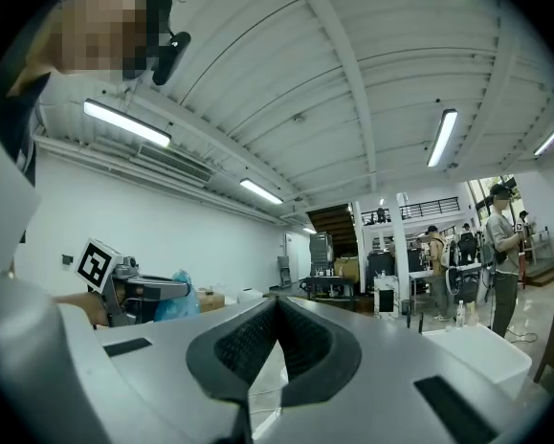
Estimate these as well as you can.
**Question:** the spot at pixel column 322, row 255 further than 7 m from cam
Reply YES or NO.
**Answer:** NO

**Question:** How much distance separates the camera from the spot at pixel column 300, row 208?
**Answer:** about 4.37 m

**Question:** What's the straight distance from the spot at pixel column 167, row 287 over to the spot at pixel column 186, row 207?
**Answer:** about 3.19 m

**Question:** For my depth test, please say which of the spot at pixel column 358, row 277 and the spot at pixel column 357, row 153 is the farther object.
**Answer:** the spot at pixel column 358, row 277

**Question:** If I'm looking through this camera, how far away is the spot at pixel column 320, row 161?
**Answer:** about 2.43 m

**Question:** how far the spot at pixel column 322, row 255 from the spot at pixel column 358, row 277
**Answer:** about 1.09 m

